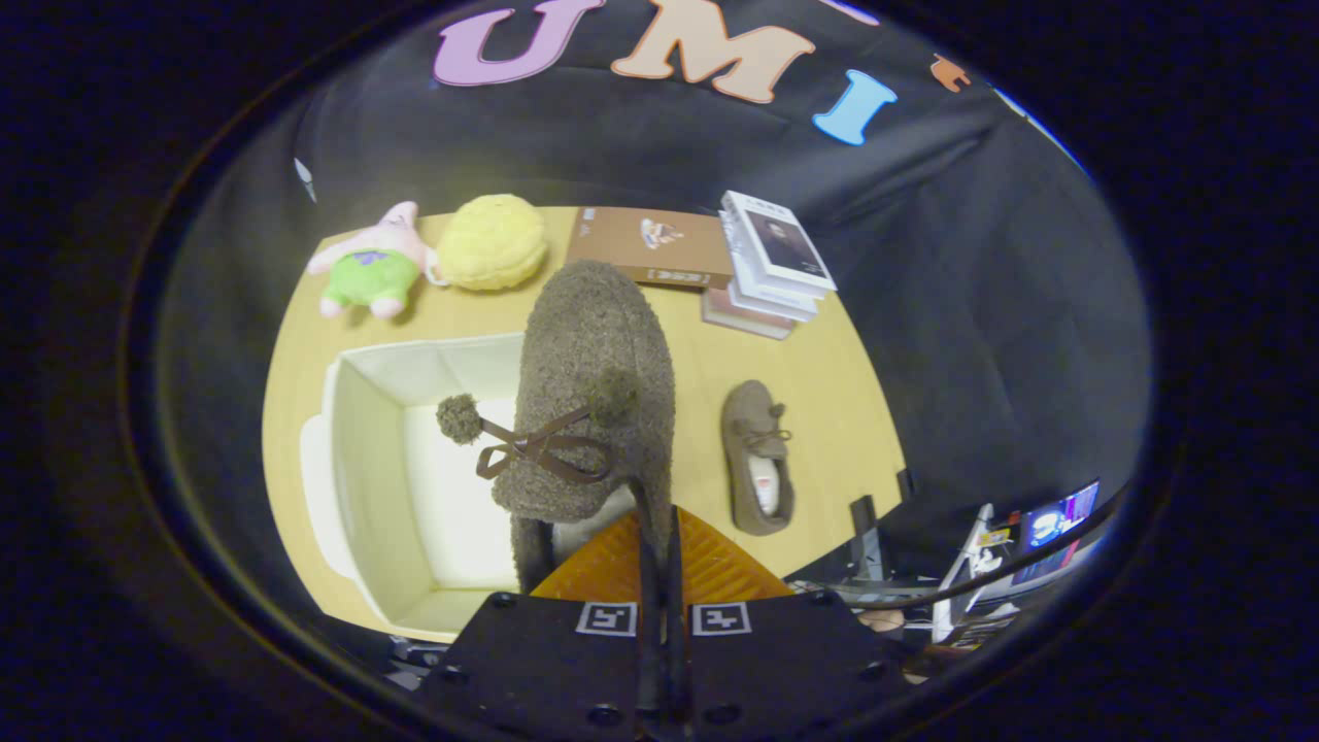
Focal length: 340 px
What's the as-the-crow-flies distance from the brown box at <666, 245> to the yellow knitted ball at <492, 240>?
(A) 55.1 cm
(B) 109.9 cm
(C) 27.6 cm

(C)

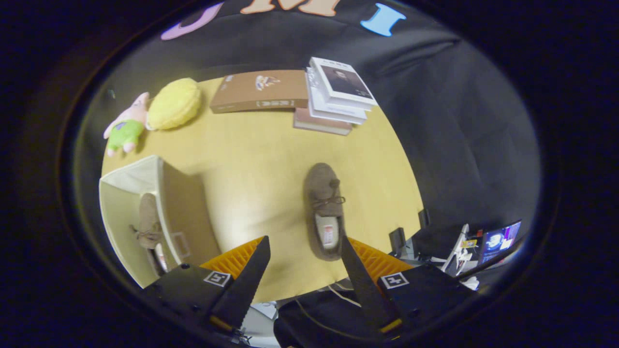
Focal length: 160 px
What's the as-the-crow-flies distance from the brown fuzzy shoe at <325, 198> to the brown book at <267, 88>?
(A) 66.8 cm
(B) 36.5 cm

(B)

